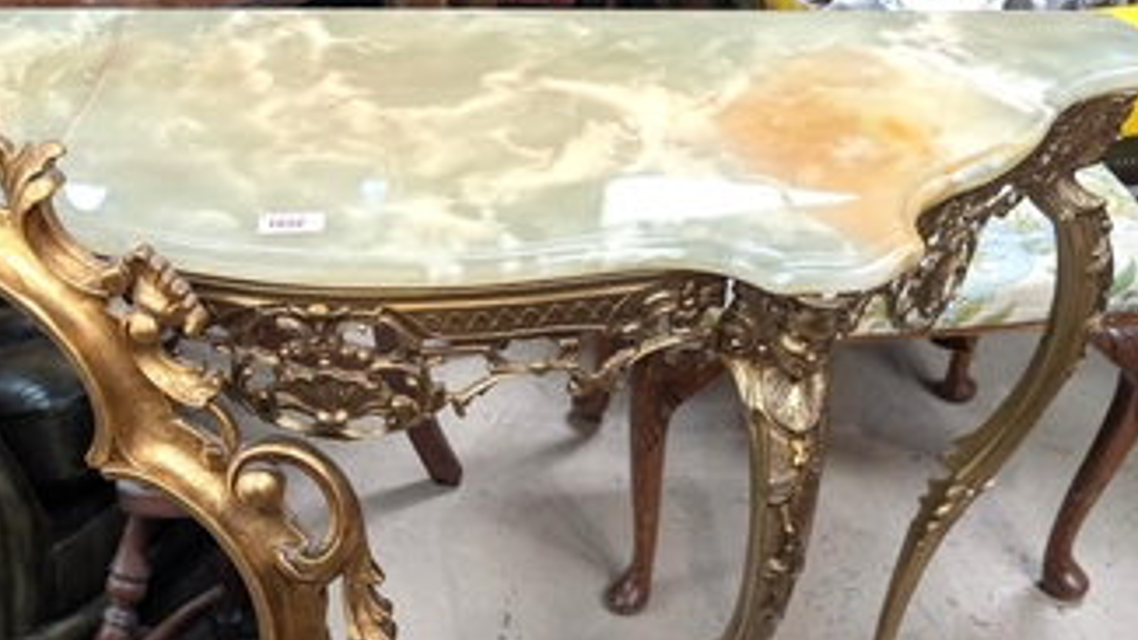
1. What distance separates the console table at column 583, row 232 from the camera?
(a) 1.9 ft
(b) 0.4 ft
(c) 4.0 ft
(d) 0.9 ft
c
